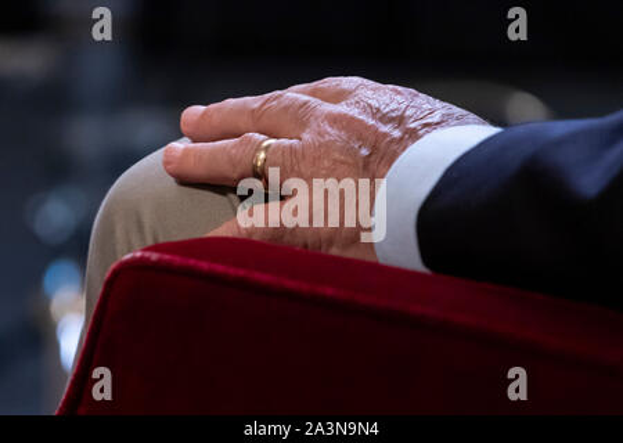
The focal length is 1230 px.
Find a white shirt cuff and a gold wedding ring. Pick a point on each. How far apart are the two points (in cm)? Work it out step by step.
White shirt cuff: at (418, 187), depth ≈ 58.0 cm
Gold wedding ring: at (262, 159), depth ≈ 66.1 cm
Gap across the image ≈ 7.9 cm
Depth gap = 66.1 - 58.0 = 8.1 cm
Distance = sqrt(gap across the image^2 + depth gap^2) = sqrt(7.9^2 + 8.1^2) = 11.3 cm
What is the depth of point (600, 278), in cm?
50.9
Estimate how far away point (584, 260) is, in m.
0.512
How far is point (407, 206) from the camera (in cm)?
58.0
